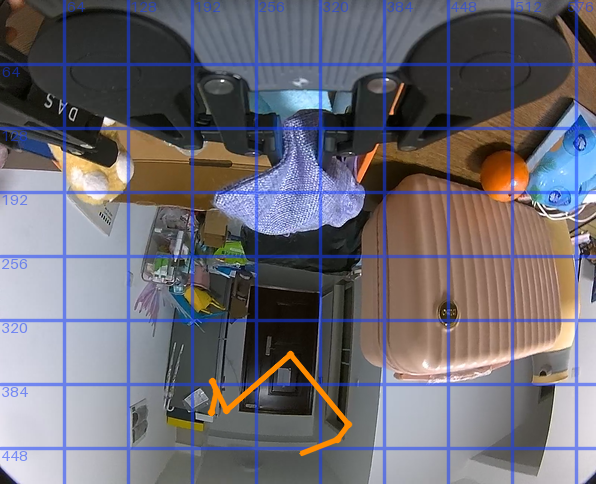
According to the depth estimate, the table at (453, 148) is 11 inches from the camera.
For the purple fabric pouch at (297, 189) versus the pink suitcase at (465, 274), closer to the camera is the purple fabric pouch.
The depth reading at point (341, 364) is 140 inches.
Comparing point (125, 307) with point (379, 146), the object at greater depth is point (125, 307).
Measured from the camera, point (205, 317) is 96 inches away.
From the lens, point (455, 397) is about 88 inches away.
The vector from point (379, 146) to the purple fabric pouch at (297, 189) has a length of 8 inches.
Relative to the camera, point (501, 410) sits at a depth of 87 inches.
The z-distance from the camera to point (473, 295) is 10 inches.
